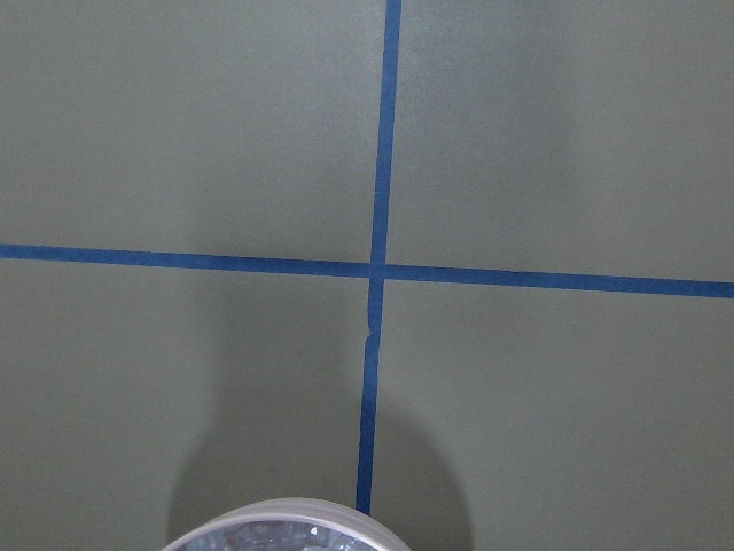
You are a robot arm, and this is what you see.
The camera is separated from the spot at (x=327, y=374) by 35.9 cm.
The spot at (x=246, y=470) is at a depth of 36.2 cm.
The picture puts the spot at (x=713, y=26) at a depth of 34.5 cm.
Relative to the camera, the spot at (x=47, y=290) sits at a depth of 37.5 cm.
